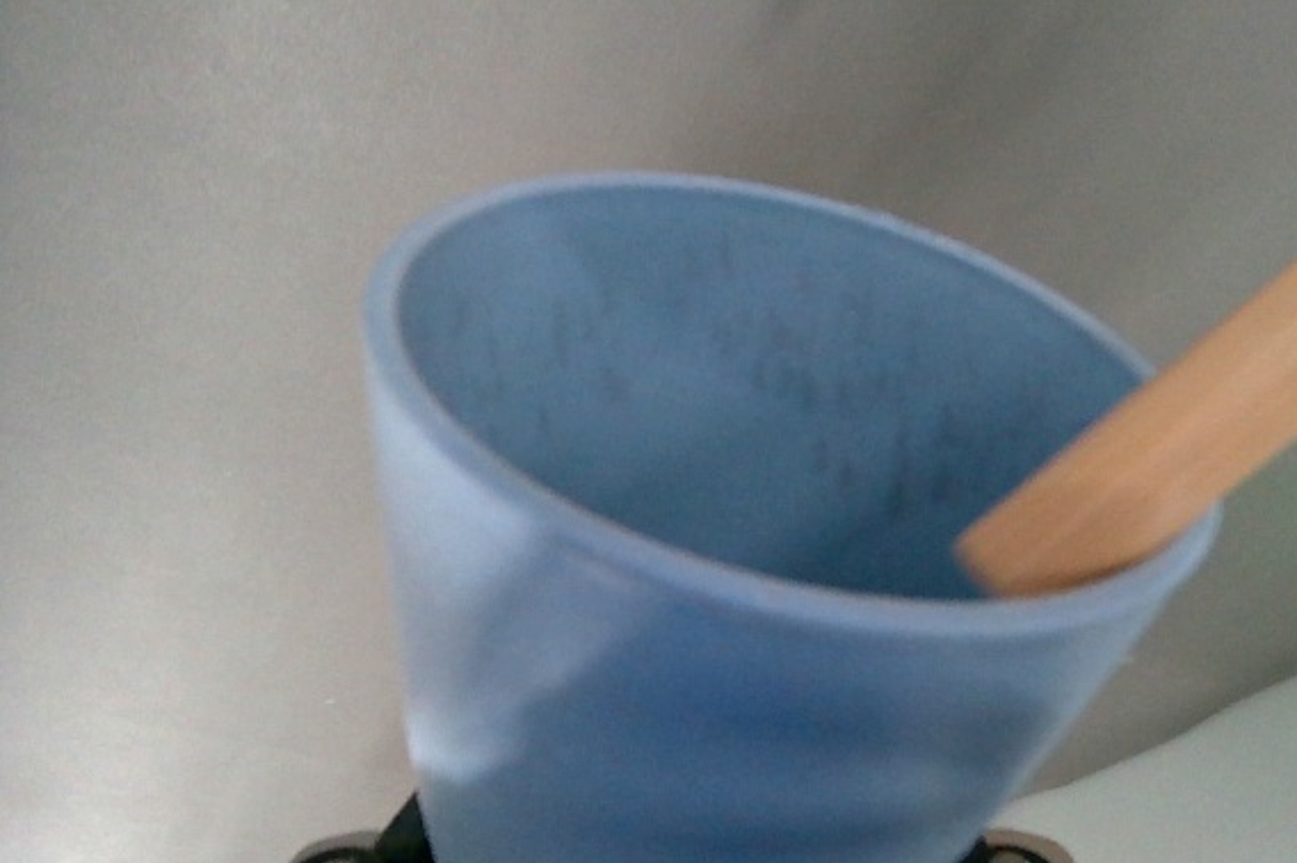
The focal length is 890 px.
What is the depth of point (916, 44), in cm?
36.1
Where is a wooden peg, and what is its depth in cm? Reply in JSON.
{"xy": [1231, 405], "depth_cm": 7.9}
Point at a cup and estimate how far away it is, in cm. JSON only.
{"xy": [734, 676], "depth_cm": 6.5}
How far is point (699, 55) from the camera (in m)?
0.363
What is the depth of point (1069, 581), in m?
0.086
